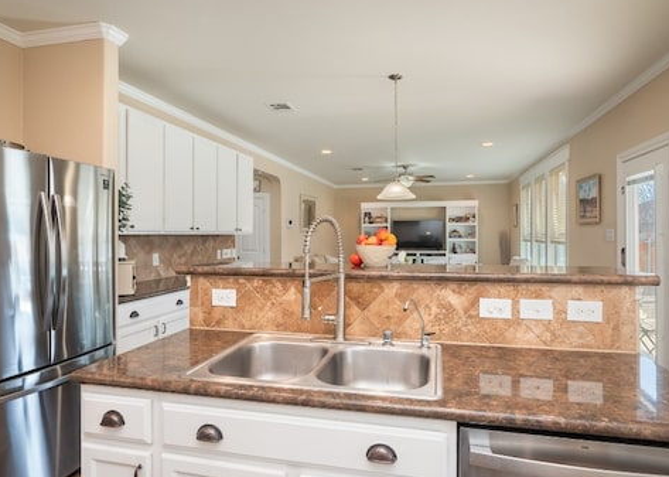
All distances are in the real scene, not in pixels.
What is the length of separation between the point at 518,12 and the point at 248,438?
248cm

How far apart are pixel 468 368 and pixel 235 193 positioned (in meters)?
3.80

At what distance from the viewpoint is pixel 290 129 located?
4848 mm

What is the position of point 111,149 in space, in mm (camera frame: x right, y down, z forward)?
(-1341, -531, 2720)

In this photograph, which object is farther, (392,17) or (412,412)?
(392,17)

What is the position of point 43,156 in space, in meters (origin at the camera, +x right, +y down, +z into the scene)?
(-1.36, -0.38, 2.13)

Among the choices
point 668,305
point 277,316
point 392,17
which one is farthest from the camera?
point 668,305

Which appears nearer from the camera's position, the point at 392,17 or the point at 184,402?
the point at 184,402

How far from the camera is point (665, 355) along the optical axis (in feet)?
9.78

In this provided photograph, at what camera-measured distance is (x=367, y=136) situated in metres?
5.16

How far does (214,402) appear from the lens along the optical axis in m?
1.26

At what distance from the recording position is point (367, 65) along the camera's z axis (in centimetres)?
313

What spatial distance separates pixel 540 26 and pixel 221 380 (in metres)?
2.59

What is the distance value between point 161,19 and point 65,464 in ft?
8.05

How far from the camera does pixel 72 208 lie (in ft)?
7.47

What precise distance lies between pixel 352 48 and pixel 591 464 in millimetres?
2632

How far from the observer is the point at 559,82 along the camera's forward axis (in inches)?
135

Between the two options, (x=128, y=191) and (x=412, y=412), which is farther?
(x=128, y=191)

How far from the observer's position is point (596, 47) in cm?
281

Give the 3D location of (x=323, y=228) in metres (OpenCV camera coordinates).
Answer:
(-0.22, -0.19, 8.97)

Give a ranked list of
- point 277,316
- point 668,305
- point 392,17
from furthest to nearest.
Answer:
point 668,305 > point 392,17 > point 277,316

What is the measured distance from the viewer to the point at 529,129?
4827 millimetres

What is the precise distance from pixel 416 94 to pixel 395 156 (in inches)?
103
